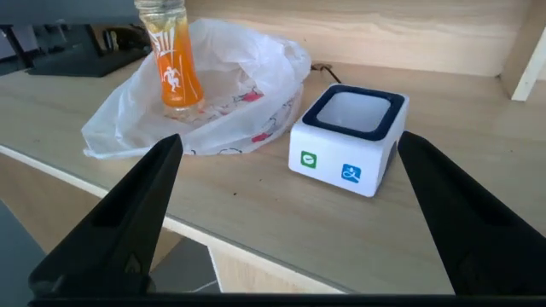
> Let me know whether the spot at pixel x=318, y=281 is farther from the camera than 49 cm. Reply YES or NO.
NO.
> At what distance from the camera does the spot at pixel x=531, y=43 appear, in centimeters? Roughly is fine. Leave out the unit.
41
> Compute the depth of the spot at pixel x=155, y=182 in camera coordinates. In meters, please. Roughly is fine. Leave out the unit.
0.09
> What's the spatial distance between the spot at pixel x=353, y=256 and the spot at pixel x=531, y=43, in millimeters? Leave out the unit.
443
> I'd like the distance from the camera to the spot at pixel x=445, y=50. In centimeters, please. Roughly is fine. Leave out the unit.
53
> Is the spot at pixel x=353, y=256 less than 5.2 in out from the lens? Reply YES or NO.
NO.
